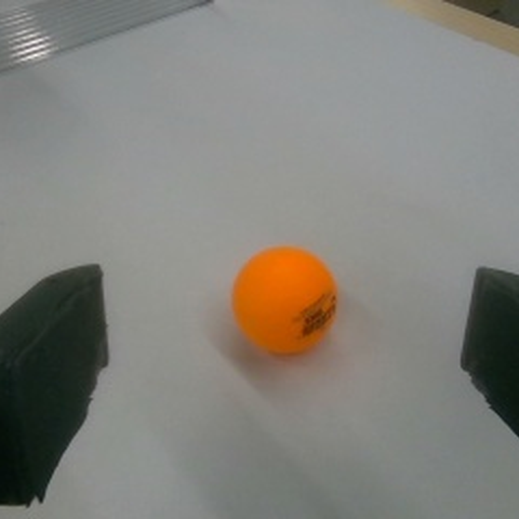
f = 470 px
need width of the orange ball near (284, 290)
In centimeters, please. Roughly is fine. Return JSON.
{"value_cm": 4}
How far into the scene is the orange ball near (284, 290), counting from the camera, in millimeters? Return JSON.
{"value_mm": 164}
